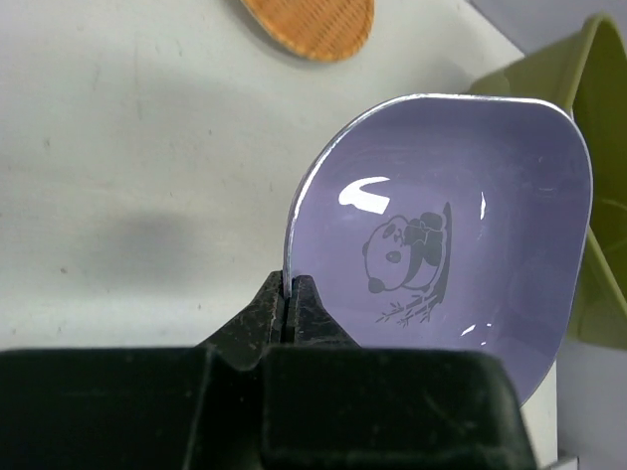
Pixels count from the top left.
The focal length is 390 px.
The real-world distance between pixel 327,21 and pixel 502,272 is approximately 306 mm.
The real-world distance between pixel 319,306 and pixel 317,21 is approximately 351 mm.
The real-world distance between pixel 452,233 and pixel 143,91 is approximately 235 mm.
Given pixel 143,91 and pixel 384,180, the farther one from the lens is pixel 143,91.
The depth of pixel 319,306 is 106 mm.
